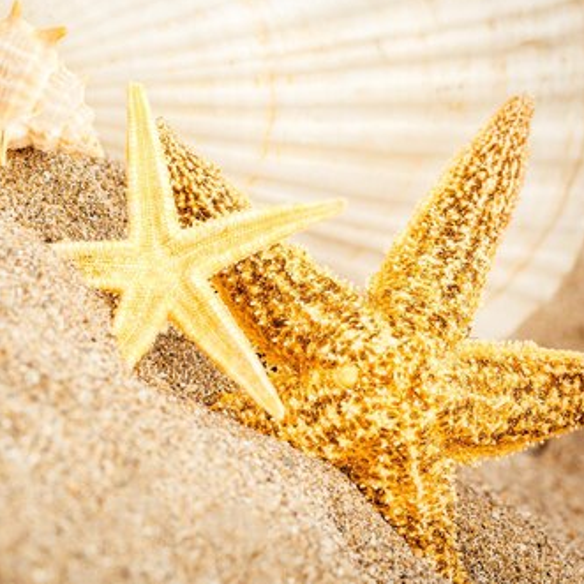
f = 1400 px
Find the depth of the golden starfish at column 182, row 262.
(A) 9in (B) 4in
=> A
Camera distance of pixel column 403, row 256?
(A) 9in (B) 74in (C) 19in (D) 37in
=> A
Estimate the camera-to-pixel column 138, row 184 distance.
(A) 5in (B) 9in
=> B
